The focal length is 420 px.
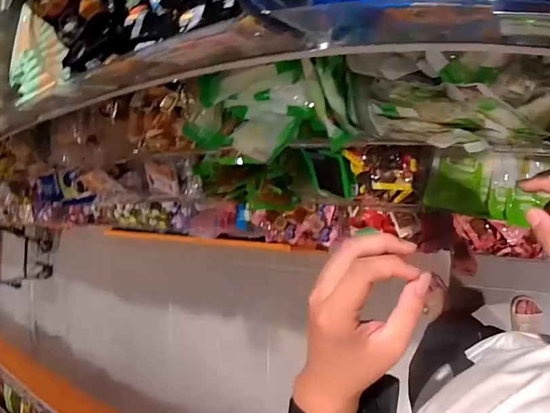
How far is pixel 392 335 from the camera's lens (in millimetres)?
288

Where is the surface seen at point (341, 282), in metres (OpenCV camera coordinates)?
(0.045, 0.052, 0.279)

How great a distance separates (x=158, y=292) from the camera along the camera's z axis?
83.62 inches

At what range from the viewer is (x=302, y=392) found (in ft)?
1.078

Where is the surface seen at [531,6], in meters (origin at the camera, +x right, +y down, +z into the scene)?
(0.117, -0.108, 0.164)

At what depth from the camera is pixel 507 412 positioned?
0.264 meters

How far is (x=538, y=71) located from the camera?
1.060 ft

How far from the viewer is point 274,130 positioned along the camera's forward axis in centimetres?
53.6

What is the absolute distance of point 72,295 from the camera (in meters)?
2.562

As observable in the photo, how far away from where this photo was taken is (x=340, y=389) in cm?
30.0

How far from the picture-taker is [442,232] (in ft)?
2.922
